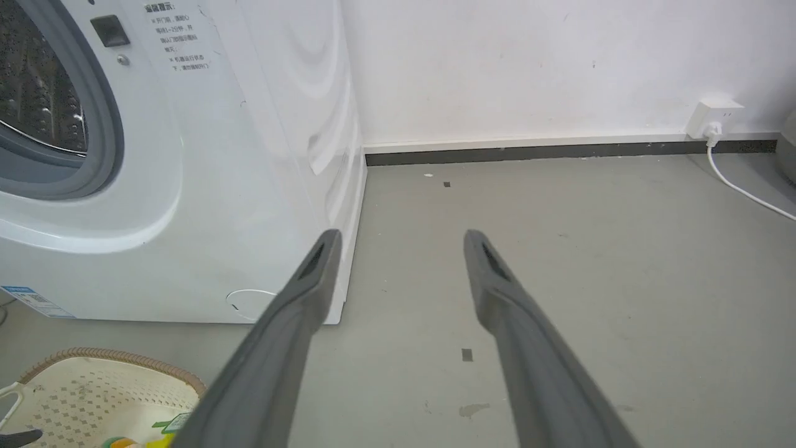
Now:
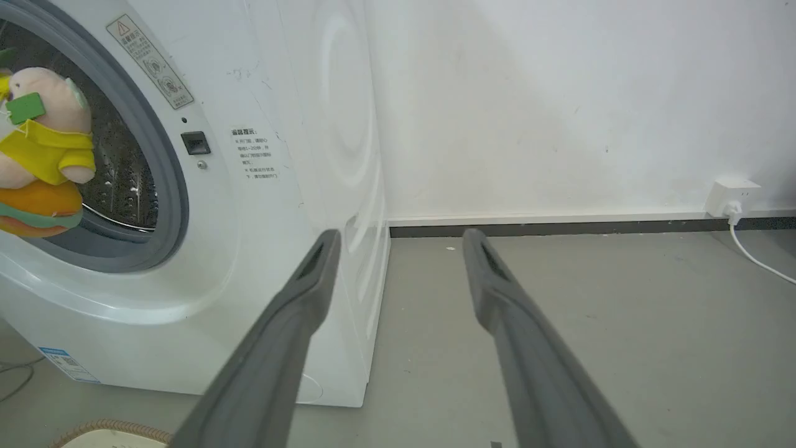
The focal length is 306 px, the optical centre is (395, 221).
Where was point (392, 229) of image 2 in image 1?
[367, 156]
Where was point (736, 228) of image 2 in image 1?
[713, 150]
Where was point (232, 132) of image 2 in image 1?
[146, 8]
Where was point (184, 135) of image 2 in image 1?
[94, 22]
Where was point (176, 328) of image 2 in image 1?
[135, 256]
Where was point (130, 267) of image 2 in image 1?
[71, 192]
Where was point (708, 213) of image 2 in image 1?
[688, 134]
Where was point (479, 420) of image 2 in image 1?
[451, 332]
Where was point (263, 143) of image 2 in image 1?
[185, 22]
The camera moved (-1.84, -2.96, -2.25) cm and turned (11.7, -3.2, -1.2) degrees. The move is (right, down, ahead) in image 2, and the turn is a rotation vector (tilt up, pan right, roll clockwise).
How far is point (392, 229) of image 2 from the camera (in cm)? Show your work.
In image 1: (367, 156)
Lens distortion: small
Corrected for the turn = (367, 156) rotated by (-11.7, 3.2, 1.2) degrees = (385, 219)
Disparity in y = 219 − 229 = -10 px
Pixels from centre = 219 − 221 = -2 px
Depth = (focal length × move down − pixels from centre × move ahead) / disparity = (306 × (-2.96) − (-2) × (-2.25)) / (-10) = (-905.76 − 4.5) / (-10) = -910.26 / (-10) = 91.0 cm
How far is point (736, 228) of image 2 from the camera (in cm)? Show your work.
In image 1: (713, 150)
Lens distortion: too large to triangulate
Depth by eye ≈ 78.1 cm
